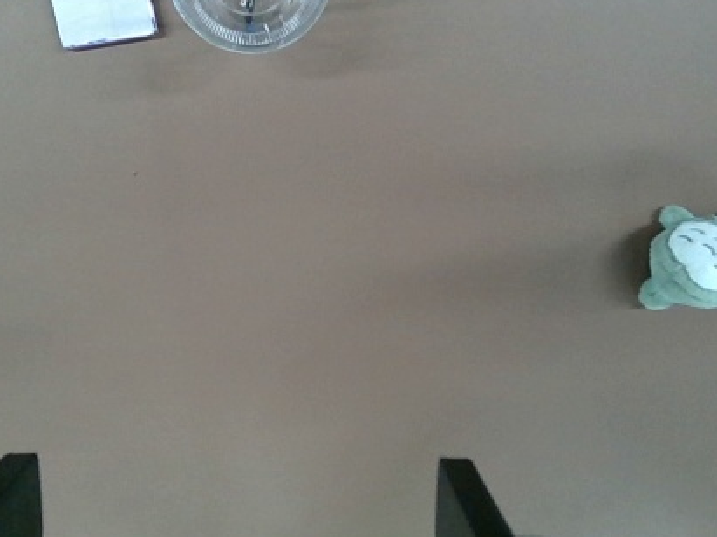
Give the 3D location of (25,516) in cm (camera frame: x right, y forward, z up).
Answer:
(-7.1, 14.0, -5.3)

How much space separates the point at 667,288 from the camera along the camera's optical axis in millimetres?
608

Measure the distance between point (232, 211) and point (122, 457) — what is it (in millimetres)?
264

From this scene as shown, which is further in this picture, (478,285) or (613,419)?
(613,419)

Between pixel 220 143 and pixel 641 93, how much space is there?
35.7 centimetres

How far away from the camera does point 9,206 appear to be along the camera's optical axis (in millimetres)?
542

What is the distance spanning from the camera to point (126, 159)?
1.784 feet

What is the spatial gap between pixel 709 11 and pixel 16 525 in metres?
0.624

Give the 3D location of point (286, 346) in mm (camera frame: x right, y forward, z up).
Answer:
(-66, 617, -70)

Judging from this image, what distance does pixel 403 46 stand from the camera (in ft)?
1.792

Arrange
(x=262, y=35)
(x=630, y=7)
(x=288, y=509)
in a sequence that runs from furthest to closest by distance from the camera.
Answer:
1. (x=288, y=509)
2. (x=630, y=7)
3. (x=262, y=35)

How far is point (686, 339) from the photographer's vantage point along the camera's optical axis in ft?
2.196

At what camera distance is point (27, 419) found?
1.990ft

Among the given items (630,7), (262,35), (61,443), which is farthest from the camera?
(61,443)

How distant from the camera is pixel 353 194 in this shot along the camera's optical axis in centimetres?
58.0

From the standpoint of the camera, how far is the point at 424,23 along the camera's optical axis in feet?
1.781

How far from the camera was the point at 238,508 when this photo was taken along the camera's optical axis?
66.7 centimetres

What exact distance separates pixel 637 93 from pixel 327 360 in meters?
0.354

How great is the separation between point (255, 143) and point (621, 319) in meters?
0.375

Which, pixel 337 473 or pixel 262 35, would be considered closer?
pixel 262 35

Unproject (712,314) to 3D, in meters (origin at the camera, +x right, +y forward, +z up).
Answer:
(0.328, 0.665, -0.042)

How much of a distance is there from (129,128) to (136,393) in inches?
9.60

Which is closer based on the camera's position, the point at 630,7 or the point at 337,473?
the point at 630,7
